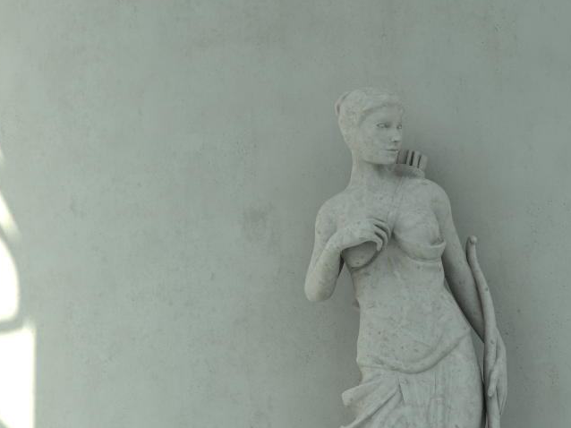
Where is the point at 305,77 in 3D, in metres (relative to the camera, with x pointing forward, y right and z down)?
(4.09, 0.10, -0.71)

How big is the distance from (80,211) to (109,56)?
33.1 inches

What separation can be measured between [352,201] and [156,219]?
1.12m

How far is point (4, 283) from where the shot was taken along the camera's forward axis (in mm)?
4196

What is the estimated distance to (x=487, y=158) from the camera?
389 centimetres

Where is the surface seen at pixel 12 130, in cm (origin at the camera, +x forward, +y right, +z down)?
(430, -145, -45)

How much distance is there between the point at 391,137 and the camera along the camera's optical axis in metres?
3.45

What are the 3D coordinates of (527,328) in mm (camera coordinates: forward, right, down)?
(3759, 1158, 546)

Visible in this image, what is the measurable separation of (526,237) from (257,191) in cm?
136

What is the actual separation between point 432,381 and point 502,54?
1712mm

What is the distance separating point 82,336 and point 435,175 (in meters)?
1.95

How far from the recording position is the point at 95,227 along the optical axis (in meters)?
4.16

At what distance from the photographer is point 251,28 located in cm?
417

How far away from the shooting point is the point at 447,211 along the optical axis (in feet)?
11.6

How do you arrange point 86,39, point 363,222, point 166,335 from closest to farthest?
1. point 363,222
2. point 166,335
3. point 86,39

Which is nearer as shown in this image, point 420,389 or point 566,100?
point 420,389

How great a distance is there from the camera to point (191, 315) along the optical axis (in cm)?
402

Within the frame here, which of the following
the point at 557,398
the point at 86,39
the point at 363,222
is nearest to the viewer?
the point at 363,222

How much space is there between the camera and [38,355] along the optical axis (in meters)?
4.12

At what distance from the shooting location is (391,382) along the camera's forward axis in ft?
10.9

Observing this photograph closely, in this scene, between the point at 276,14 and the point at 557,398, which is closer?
the point at 557,398

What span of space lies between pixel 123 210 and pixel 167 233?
0.88ft

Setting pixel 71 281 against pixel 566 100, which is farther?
pixel 71 281
